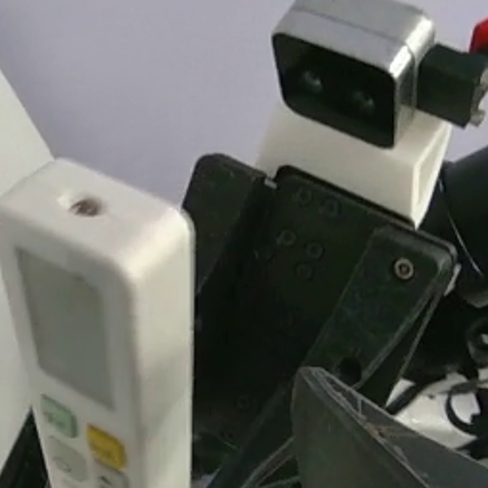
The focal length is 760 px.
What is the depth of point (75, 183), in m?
0.143
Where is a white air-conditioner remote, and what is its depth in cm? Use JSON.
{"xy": [95, 254], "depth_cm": 13.3}
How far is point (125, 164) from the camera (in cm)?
77.3
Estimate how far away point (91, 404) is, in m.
0.167
